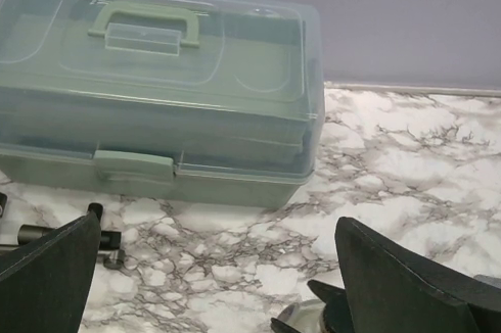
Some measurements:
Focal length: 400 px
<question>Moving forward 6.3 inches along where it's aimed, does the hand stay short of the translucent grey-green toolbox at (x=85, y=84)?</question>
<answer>yes</answer>
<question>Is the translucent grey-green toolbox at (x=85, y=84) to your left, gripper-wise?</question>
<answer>yes</answer>
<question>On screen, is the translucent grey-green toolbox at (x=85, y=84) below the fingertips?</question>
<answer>no</answer>
